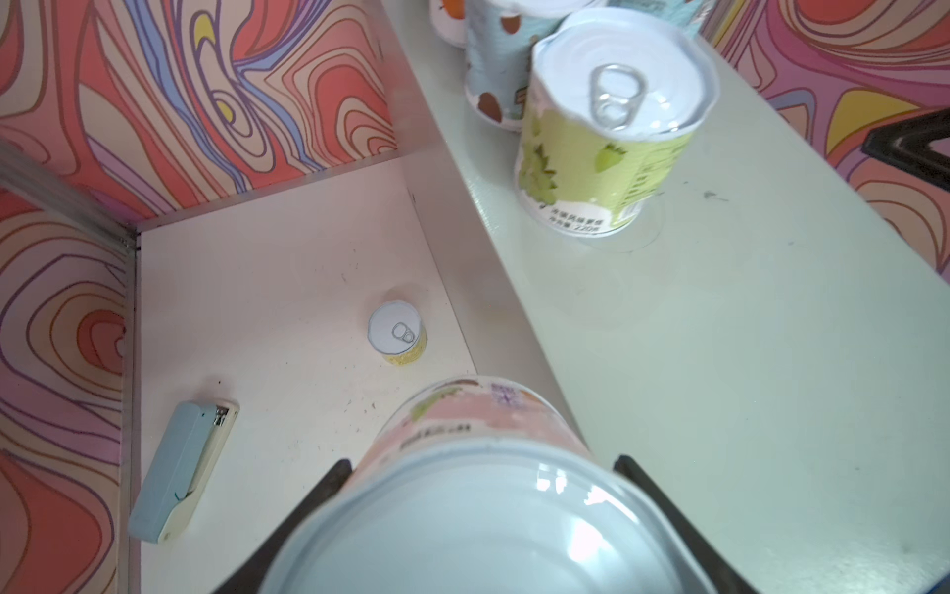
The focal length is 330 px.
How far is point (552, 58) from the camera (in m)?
0.141
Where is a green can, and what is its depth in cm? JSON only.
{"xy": [625, 83], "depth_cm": 13.7}
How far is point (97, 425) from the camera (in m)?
0.471
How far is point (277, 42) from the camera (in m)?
0.473
